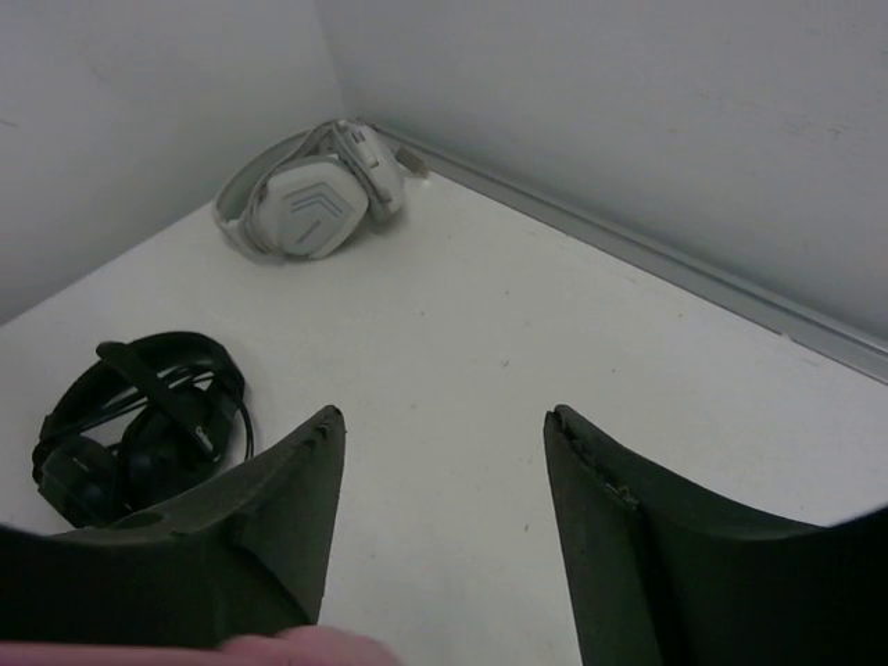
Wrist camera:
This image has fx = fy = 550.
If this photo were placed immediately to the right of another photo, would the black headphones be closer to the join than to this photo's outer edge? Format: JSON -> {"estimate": "yes"}
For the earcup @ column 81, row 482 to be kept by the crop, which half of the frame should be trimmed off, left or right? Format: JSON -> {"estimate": "right"}
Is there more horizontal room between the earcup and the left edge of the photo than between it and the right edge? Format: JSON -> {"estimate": "no"}
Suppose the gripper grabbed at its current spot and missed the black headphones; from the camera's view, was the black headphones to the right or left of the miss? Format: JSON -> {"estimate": "left"}
